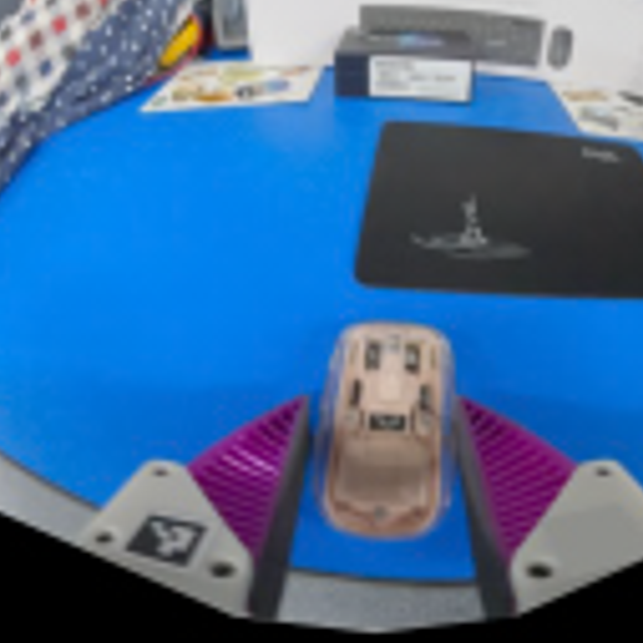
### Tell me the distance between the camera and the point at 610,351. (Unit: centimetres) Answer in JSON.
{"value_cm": 21.4}

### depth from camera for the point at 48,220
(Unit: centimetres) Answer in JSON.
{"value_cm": 34.2}

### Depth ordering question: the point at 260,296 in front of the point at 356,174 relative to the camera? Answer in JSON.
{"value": true}

